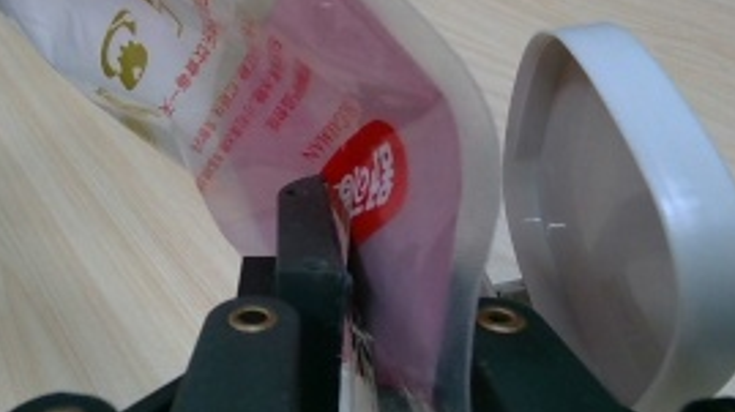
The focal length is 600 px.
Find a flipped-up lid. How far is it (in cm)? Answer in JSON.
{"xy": [635, 249], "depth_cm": 10.6}
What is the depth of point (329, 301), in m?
0.080
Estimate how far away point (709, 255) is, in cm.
8.3
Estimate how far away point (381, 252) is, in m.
0.085
